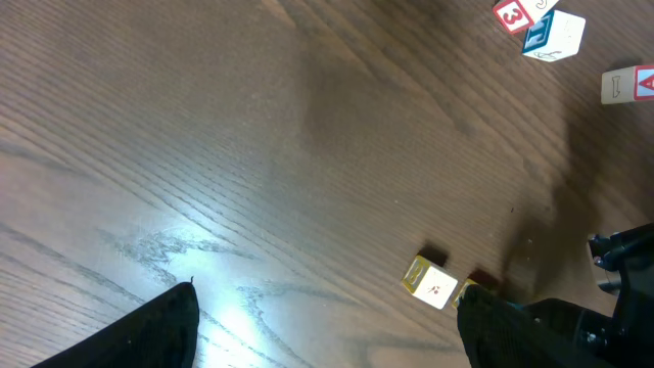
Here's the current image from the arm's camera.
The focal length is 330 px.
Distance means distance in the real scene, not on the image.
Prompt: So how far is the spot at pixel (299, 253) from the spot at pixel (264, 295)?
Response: 4.9 cm.

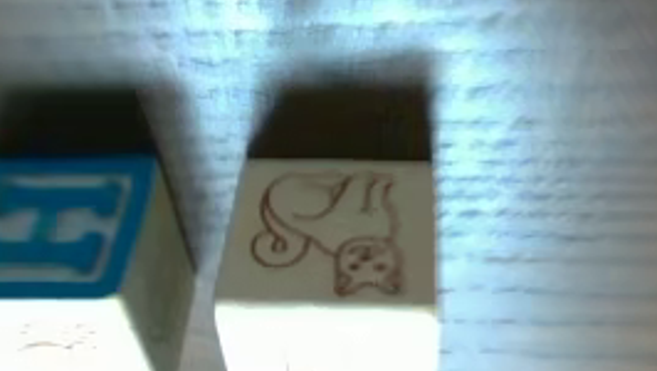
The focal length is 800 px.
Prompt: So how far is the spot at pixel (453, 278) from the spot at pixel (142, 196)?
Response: 5.7 cm.

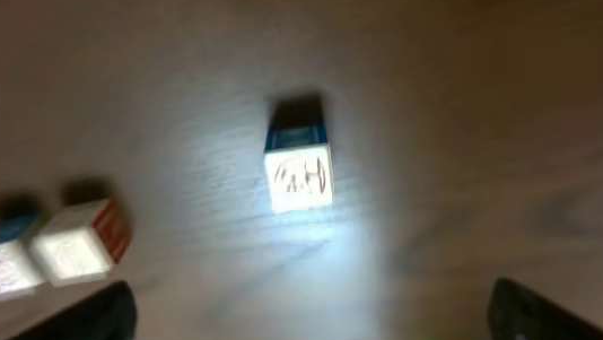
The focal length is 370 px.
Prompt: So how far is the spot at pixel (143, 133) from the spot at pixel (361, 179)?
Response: 12.0 cm.

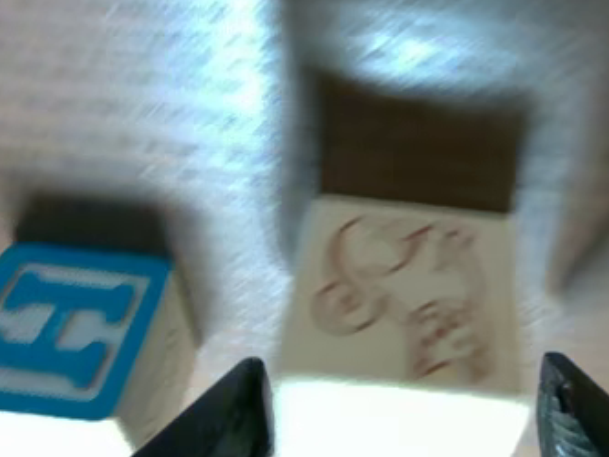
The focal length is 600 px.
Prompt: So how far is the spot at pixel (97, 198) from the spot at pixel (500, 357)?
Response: 6.6 cm.

